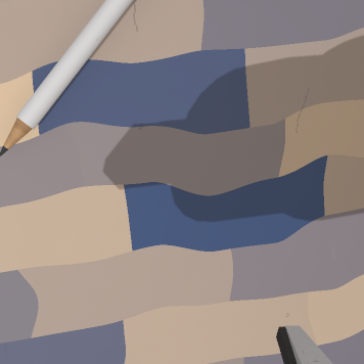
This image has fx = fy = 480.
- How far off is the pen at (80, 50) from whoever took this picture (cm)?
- 18.7 centimetres.
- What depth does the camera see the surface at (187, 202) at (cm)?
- 21.9 centimetres.
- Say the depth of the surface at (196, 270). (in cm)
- 22.5 centimetres.
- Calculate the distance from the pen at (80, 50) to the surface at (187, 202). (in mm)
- 81 millimetres.
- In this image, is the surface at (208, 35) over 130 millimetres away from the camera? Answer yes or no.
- Yes.
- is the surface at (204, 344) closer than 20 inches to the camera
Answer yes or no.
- Yes.
